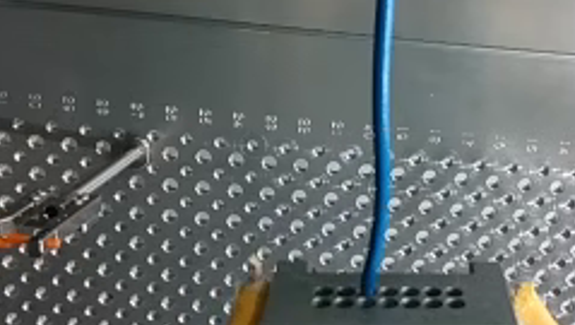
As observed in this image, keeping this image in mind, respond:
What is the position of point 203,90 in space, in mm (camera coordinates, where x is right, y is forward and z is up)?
(-49, 443, 43)

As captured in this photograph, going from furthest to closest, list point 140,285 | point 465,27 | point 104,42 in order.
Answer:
1. point 140,285
2. point 104,42
3. point 465,27

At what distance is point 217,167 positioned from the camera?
454mm

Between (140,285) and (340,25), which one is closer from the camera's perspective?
(340,25)

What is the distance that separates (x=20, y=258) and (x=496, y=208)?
0.995 feet

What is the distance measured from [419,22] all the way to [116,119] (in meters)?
0.19

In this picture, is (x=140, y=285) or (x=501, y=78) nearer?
(x=501, y=78)

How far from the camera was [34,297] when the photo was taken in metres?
0.49

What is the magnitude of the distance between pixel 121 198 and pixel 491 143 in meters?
0.23

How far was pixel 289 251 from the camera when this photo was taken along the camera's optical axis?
0.46 meters

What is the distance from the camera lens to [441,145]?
434 mm

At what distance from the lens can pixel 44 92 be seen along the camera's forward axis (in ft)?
1.49

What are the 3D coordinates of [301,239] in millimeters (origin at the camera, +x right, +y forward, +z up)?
(9, 459, -49)

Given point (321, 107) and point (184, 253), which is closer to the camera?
point (321, 107)

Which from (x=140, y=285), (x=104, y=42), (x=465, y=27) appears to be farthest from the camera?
(x=140, y=285)

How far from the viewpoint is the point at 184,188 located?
459mm

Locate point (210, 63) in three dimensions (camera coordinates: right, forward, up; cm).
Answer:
(-4.4, 43.9, 5.8)

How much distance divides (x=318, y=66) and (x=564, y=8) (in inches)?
5.74

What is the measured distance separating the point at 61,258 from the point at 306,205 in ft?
0.53

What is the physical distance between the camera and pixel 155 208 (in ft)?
1.52

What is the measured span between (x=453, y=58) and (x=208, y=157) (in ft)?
0.52

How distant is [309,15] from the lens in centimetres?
42.5

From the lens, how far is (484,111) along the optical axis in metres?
0.43
